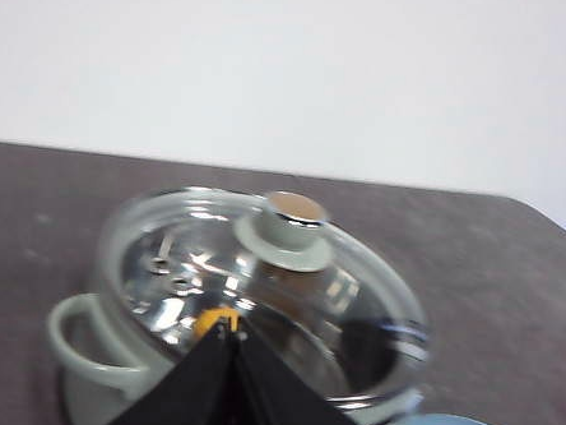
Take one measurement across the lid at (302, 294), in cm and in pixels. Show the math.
True span ≈ 24.0 cm
Opposite edges: (103, 237), (426, 330)
Span in pixels = √((426 - 103)² + (330 - 237)²) = 336 px
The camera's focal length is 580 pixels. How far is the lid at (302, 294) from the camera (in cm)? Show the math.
Depth = focal length · true span / span in pixels = 580 · 24.0 / 336 = 41.4 cm
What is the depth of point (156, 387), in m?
0.096
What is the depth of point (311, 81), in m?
0.912
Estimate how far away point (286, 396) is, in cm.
9.3
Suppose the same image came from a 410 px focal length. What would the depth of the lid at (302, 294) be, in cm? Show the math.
Depth = focal length · true span / span in pixels = 410 · 24.0 / 336 = 29.3 cm
